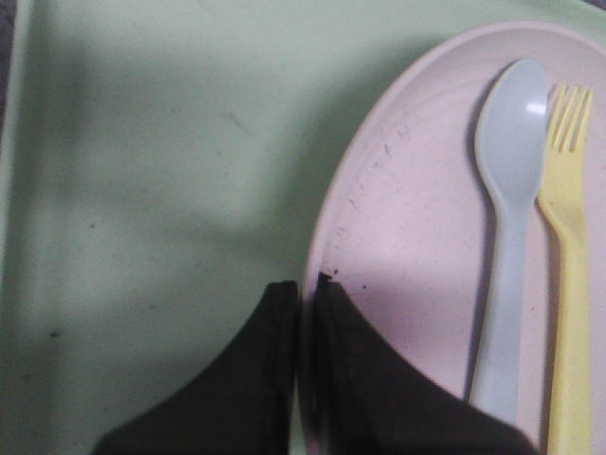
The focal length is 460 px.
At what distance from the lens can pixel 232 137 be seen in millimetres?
150

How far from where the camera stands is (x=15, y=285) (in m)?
0.115

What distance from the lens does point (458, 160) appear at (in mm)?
176

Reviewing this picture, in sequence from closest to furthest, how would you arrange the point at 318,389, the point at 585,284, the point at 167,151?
the point at 318,389
the point at 167,151
the point at 585,284

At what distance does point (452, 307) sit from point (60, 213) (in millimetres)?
133

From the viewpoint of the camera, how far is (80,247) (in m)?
0.125

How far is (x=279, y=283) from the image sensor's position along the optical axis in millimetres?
122

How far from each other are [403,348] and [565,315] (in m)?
0.077

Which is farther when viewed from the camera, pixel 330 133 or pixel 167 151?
pixel 330 133

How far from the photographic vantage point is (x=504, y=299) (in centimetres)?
17.7

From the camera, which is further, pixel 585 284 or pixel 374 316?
pixel 585 284

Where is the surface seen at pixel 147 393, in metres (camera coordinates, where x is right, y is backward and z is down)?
(-0.043, -0.128, 0.051)

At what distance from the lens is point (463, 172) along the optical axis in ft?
0.583

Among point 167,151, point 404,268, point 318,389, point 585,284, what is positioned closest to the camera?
point 318,389

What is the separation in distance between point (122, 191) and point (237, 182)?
3.4cm

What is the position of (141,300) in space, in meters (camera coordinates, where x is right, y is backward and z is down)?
(-0.045, -0.130, 0.026)

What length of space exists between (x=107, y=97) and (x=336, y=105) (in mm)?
78

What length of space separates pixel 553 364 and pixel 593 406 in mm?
31

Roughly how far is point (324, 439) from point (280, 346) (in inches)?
0.99

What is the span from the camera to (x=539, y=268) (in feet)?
0.635

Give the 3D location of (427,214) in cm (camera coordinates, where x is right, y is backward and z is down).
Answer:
(4.5, -16.8, 0.3)

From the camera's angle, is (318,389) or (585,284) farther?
(585,284)

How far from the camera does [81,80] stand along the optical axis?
131mm
